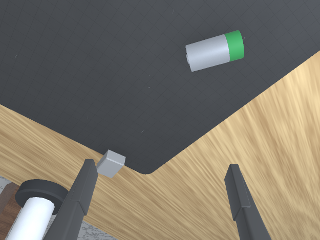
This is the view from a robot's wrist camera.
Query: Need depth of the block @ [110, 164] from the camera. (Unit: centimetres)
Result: 31.7
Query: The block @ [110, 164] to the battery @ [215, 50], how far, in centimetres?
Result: 21.4
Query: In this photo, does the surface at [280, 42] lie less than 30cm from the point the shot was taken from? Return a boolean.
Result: True
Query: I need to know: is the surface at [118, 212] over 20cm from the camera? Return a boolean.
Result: True
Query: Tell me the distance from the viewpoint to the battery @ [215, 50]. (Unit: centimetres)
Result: 19.7
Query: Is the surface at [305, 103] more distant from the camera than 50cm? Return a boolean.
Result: False
